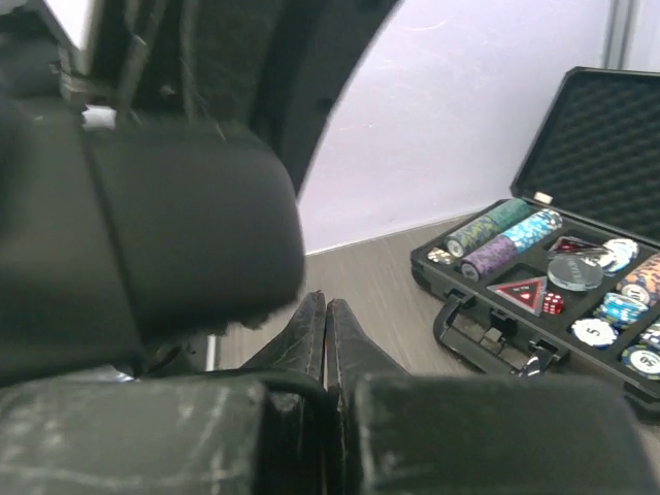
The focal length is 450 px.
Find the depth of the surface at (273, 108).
The z-distance from the camera to the surface at (273, 108) is 12.3 centimetres.
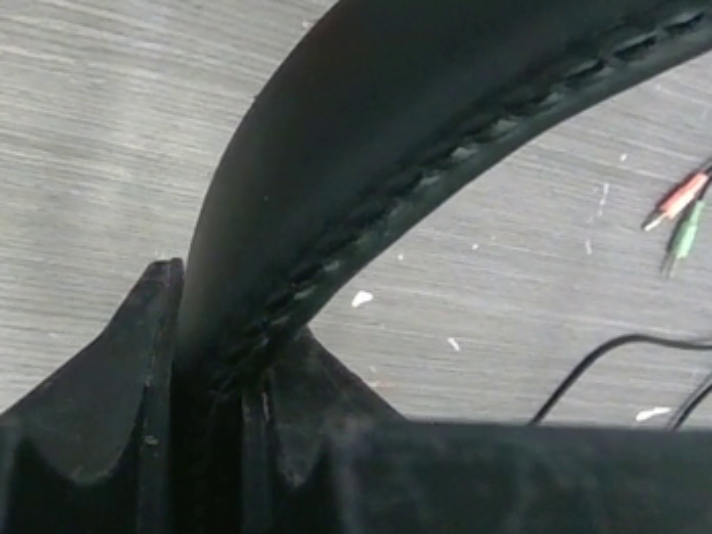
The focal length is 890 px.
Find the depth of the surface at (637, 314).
The z-distance from the camera to the surface at (637, 314) is 53.4 centimetres.
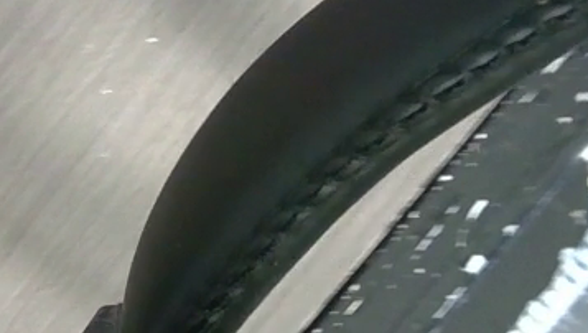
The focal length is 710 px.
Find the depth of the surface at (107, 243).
The z-distance from the camera to the surface at (107, 243) is 37.0 centimetres.
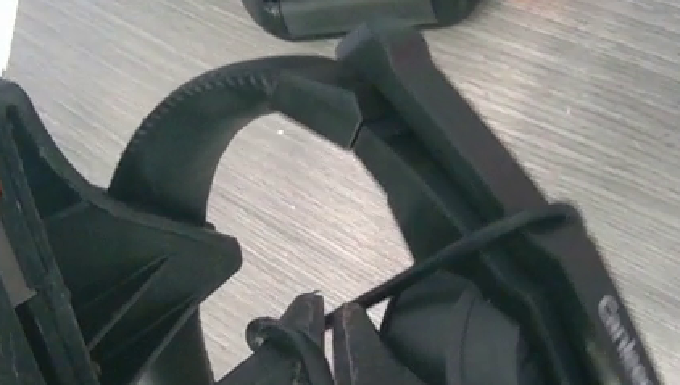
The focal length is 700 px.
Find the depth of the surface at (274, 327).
The z-distance from the camera to the surface at (274, 327) is 12.0 centimetres.
